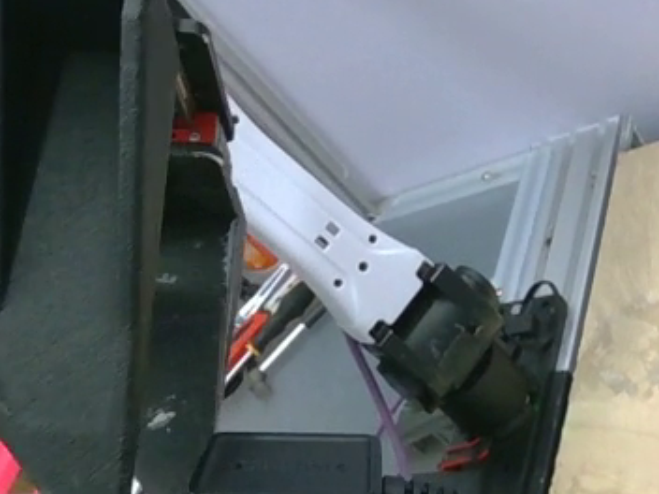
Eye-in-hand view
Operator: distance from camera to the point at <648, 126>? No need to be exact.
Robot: 74 cm
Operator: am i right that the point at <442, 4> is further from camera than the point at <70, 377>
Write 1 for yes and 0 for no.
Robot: 1
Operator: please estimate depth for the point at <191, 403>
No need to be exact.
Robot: 21 cm
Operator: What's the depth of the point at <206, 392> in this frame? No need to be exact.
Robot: 21 cm
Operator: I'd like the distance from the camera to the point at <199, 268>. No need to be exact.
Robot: 22 cm
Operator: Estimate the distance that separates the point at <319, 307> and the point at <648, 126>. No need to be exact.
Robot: 36 cm
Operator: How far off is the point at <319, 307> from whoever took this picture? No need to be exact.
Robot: 86 cm
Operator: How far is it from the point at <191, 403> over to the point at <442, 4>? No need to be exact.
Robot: 57 cm
